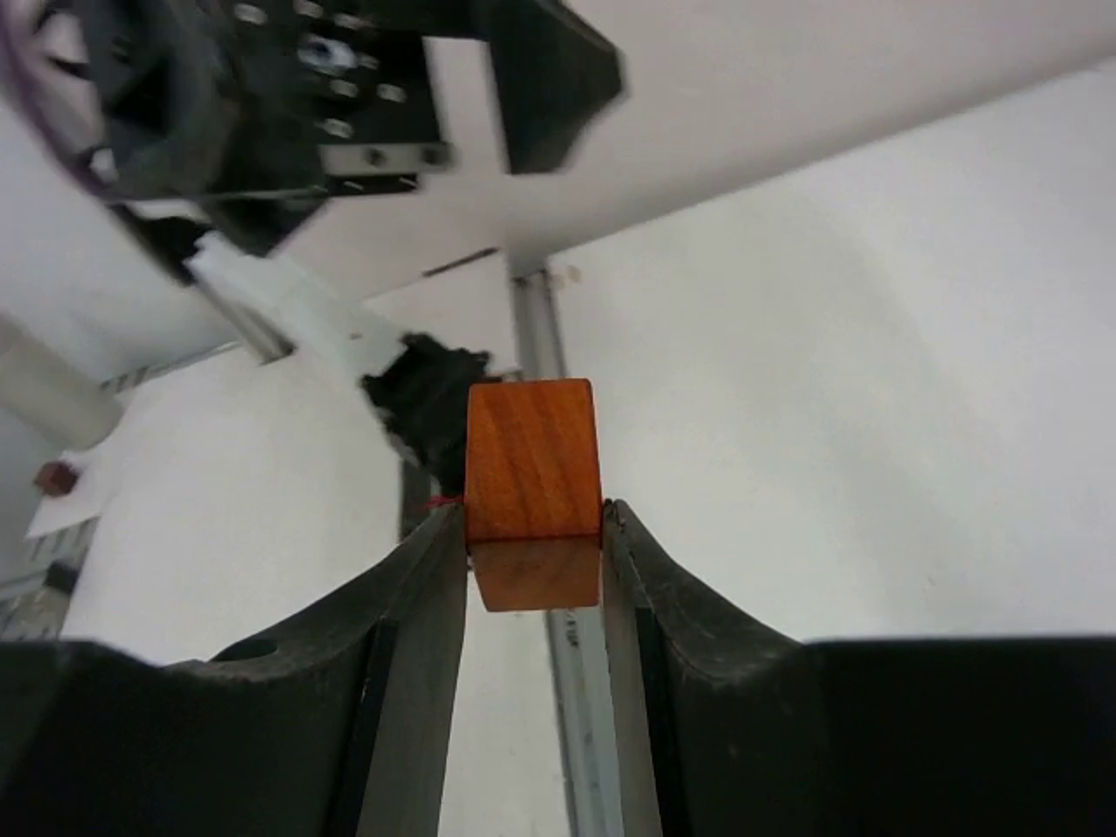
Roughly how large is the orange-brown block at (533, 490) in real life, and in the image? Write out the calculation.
Real size ~ 5.5 cm
Edge pixels: (533, 382), (533, 609)
Size in the image = 609 - 382 = 227 px
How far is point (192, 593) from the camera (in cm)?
64.0
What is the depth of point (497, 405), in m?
0.158
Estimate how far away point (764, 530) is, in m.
0.490
